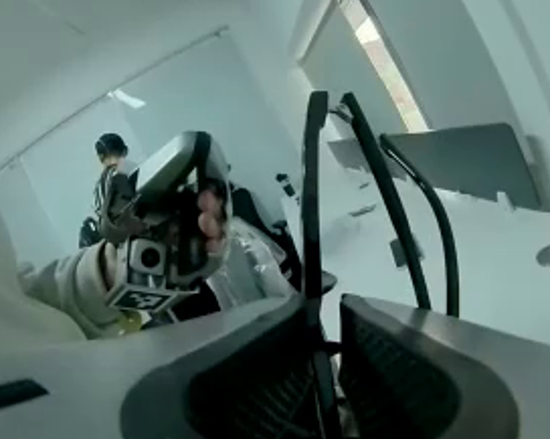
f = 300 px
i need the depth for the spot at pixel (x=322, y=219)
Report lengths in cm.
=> 152.3 cm
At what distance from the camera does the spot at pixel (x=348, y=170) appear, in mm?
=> 2117 mm
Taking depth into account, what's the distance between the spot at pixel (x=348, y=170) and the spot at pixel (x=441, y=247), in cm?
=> 143.4 cm
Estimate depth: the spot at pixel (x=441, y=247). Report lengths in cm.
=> 75.0 cm
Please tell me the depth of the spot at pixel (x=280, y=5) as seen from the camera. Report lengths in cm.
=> 158.6 cm
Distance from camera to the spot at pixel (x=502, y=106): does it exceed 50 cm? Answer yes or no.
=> yes
